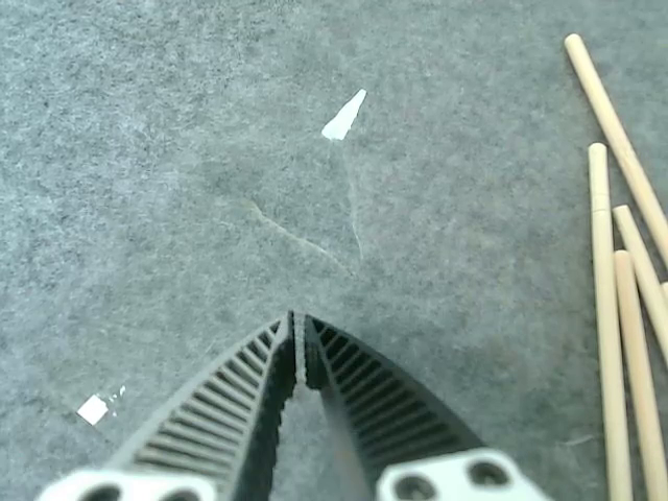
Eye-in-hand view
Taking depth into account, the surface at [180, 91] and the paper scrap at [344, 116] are seven centimetres apart.
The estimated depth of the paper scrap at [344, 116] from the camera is eighteen centimetres.
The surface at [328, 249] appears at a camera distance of seventeen centimetres.
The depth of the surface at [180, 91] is nineteen centimetres.
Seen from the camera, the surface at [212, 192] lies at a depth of seventeen centimetres.
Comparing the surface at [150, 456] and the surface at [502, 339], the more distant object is the surface at [502, 339].
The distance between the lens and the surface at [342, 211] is seventeen centimetres.
